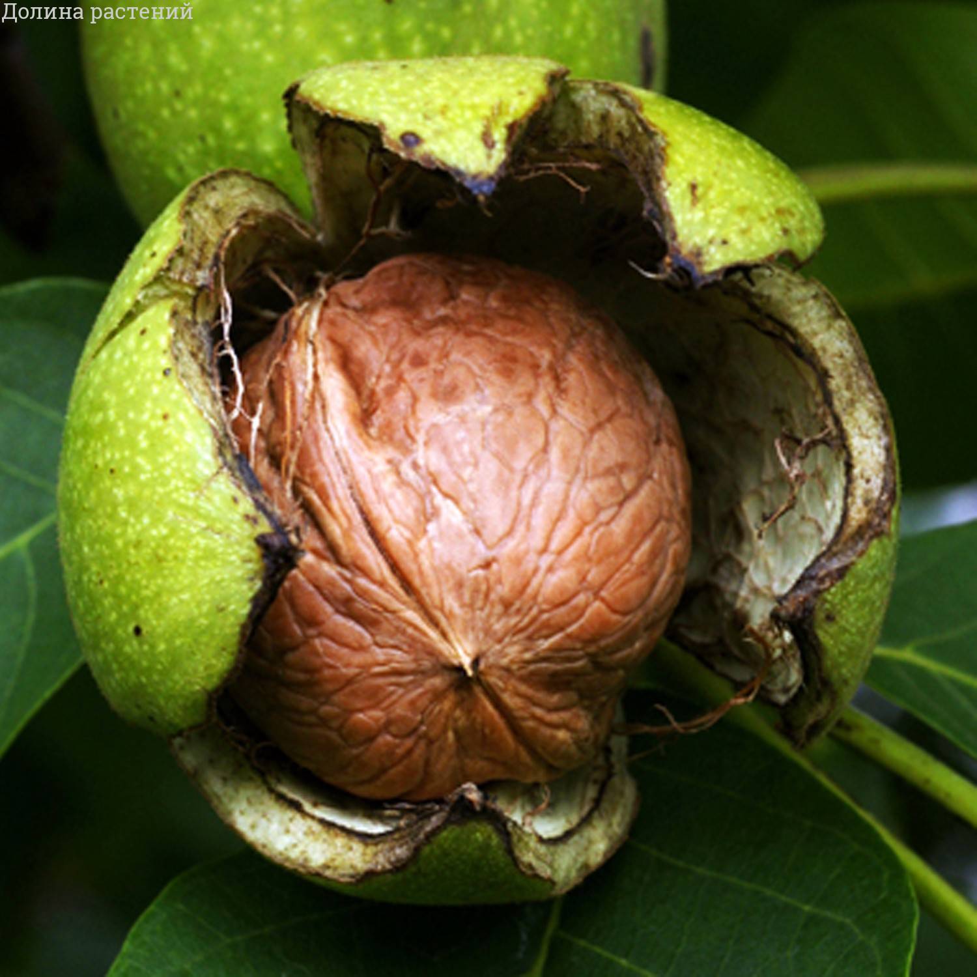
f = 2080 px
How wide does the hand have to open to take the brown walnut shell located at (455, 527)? Approximately 35 mm.
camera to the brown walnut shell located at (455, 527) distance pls Approximately 134 mm.
